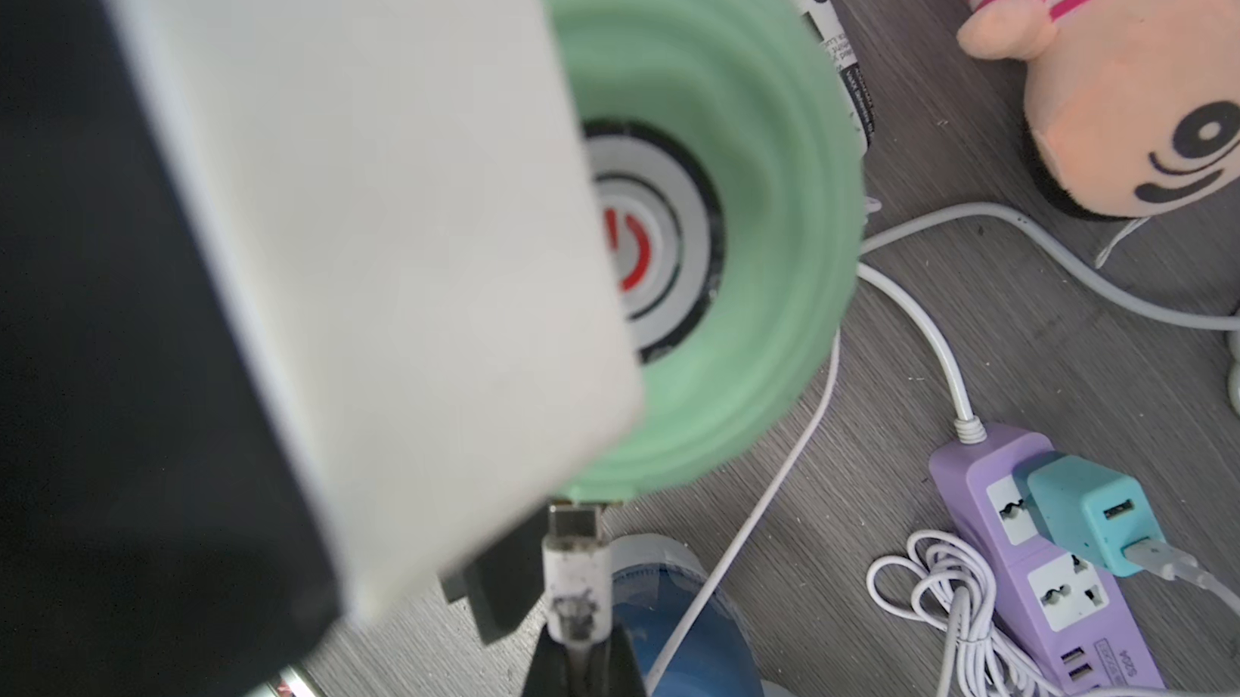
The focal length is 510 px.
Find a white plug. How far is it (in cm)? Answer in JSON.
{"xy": [575, 580], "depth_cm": 7.9}
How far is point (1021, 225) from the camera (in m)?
0.29
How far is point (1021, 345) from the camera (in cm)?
29.3
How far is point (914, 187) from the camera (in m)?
0.29
